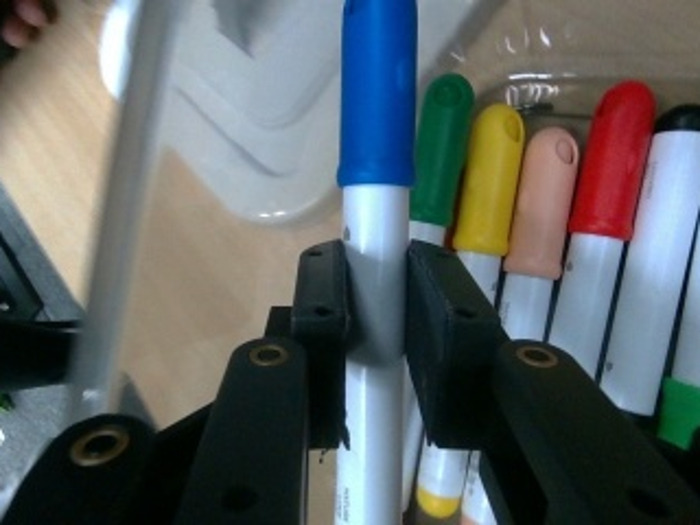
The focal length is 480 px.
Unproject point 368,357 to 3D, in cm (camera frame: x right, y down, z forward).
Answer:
(0.4, 2.0, 10.0)

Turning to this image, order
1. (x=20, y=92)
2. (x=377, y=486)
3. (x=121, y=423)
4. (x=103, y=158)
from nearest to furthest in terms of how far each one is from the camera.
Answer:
(x=121, y=423) → (x=377, y=486) → (x=103, y=158) → (x=20, y=92)

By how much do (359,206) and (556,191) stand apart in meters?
0.078

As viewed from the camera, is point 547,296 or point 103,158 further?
point 103,158

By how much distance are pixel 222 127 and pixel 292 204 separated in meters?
0.055

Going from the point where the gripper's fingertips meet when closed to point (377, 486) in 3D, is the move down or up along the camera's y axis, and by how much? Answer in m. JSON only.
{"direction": "down", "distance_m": 0.039}

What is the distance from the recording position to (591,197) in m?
0.146

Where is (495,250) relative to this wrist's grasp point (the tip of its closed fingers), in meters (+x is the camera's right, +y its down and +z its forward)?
(0.042, -0.010, 0.039)

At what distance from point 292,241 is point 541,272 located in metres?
0.104

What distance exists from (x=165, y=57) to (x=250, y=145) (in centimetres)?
7.3

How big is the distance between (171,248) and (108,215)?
50 mm

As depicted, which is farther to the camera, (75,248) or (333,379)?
(75,248)

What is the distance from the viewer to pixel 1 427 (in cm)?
130.3

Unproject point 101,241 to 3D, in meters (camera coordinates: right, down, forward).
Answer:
(-0.136, -0.011, 0.253)

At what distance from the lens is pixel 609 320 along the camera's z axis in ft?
0.486

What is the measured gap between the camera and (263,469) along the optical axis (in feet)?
0.169

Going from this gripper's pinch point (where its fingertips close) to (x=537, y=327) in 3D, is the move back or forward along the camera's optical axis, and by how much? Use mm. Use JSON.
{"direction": "forward", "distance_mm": 39}

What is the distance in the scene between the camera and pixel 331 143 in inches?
7.70

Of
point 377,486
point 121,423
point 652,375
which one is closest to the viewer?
point 121,423

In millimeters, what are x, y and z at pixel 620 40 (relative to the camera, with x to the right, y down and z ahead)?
(90, -75, 163)

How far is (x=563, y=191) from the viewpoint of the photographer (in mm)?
149

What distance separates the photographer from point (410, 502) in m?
0.166

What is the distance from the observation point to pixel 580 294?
0.146 m

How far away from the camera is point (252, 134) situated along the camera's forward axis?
21.1cm

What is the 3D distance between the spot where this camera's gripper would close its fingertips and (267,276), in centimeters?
10.8

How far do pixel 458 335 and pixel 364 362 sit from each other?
29mm

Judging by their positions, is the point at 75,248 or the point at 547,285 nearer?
the point at 547,285
